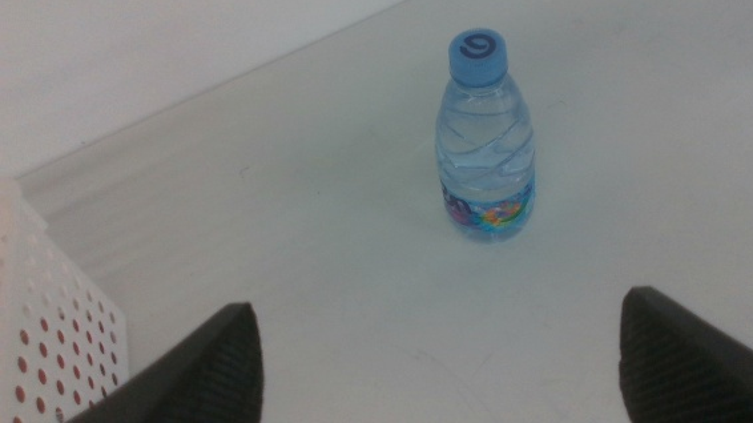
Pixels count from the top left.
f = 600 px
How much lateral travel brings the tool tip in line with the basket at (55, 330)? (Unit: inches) left: 8.4 in
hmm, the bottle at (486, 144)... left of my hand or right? right
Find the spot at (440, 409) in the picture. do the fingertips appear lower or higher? higher
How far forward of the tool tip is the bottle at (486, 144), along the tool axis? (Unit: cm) 25.6 cm
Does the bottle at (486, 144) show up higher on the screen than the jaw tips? yes
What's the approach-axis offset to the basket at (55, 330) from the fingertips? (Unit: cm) 19.1 cm
